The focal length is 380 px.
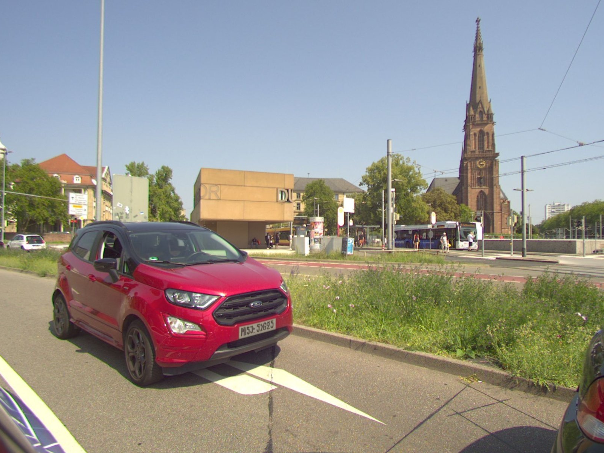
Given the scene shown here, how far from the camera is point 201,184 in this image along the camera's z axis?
3558 centimetres

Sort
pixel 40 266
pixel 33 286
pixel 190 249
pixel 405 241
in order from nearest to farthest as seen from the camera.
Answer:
1. pixel 190 249
2. pixel 33 286
3. pixel 40 266
4. pixel 405 241

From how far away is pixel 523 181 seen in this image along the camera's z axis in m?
26.4

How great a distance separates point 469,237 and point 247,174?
2192 centimetres

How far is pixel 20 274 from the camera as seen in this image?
15.0m

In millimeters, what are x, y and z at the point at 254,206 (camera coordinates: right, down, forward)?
(-4643, -1885, 37098)

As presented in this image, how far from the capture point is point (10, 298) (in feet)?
29.9

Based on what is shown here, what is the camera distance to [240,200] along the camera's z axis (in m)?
36.7

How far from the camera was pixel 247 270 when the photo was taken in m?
4.29

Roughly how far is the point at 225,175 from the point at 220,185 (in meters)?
1.12

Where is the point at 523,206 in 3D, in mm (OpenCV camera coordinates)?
(15888, -1382, 26349)

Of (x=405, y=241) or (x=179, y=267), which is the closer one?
(x=179, y=267)

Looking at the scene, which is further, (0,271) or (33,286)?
(0,271)

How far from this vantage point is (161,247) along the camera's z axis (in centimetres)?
651

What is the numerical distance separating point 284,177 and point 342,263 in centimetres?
2017

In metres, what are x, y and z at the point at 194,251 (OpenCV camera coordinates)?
(-1.63, 0.38, 5.80)

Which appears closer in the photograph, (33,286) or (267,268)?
(267,268)

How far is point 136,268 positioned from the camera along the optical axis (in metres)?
3.92

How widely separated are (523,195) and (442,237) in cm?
765

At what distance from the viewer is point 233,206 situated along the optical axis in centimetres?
3647

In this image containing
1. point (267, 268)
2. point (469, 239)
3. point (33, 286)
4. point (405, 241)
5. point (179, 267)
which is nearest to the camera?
point (179, 267)

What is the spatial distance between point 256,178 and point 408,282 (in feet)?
103

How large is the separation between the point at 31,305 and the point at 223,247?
569 cm
